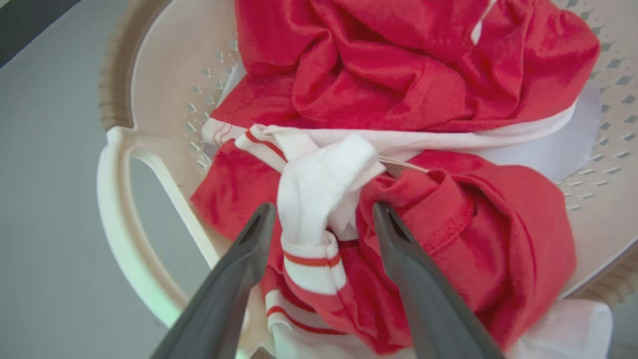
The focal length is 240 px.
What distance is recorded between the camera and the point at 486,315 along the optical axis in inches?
3.38

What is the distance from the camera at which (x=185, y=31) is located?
0.132 metres

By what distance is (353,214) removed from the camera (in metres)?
0.112

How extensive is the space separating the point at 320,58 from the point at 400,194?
0.100 meters

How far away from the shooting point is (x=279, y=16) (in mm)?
138

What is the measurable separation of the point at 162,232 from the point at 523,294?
30.9cm

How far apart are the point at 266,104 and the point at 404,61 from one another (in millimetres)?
91

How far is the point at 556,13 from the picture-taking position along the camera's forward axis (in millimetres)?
130

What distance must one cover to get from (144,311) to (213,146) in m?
0.232

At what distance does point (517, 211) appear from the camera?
3.24 inches

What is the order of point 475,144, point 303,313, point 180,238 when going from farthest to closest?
1. point 180,238
2. point 475,144
3. point 303,313

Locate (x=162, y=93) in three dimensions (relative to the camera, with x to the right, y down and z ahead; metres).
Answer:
(-0.089, -0.055, 0.135)

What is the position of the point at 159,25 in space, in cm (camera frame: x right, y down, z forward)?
(-8.3, -8.6, 12.1)

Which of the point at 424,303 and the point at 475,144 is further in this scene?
the point at 475,144

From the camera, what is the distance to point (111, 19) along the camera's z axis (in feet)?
0.956

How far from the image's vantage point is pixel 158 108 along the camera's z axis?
0.436 feet

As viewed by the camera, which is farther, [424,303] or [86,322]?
[86,322]

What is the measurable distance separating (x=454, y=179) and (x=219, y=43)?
154mm

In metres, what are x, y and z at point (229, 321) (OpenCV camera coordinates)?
(-0.024, 0.035, 0.064)

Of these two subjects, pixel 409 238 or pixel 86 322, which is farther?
pixel 86 322

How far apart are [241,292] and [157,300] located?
0.043 m

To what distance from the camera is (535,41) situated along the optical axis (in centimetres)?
13.4

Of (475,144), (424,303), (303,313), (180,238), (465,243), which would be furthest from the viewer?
(180,238)
